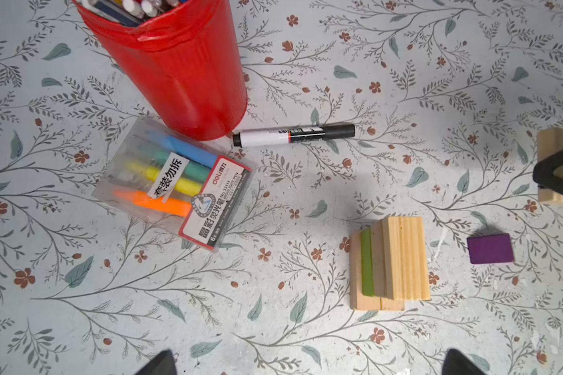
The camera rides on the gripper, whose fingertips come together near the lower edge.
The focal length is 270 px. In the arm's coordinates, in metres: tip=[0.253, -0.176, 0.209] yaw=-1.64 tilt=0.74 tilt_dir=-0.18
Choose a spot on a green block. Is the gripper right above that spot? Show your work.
Green block: at (368, 289)
Where the gripper would land: (288, 316)
Offset right in the picture: about 0.073 m
Offset up in the picture: about 0.025 m
Picture right, in the arm's axes = (cos(yaw), sin(yaw)) = (cos(-1.64), sin(-1.64)) = (-0.069, -0.998)
Picture up, in the arm's axes = (-sin(yaw), cos(yaw)) = (0.998, -0.069)
Move = offset right * picture right + offset up * picture up = 0.073 * (-0.069, -0.998) + 0.025 * (0.998, -0.069) = (0.020, -0.075) m
New position = tip + move = (0.253, -0.176) + (0.020, -0.075) = (0.273, -0.251) m
Distance to move = sqrt(0.020^2 + (-0.075)^2) = 0.078 m
Lined up (within 0.02 m)? 0.078 >= 0.02, so no
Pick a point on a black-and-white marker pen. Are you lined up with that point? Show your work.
Black-and-white marker pen: at (336, 131)
Where the gripper would land: (288, 316)
Offset right in the picture: about 0.054 m
Offset up in the picture: about 0.197 m
Picture right, in the arm's axes = (cos(yaw), sin(yaw)) = (cos(-1.64), sin(-1.64)) = (-0.069, -0.998)
Picture up, in the arm's axes = (-sin(yaw), cos(yaw)) = (0.998, -0.069)
Move = offset right * picture right + offset up * picture up = 0.054 * (-0.069, -0.998) + 0.197 * (0.998, -0.069) = (0.193, -0.067) m
New position = tip + move = (0.253, -0.176) + (0.193, -0.067) = (0.446, -0.243) m
Distance to move = sqrt(0.193^2 + (-0.067)^2) = 0.204 m
Lined up (within 0.02 m)? 0.204 >= 0.02, so no
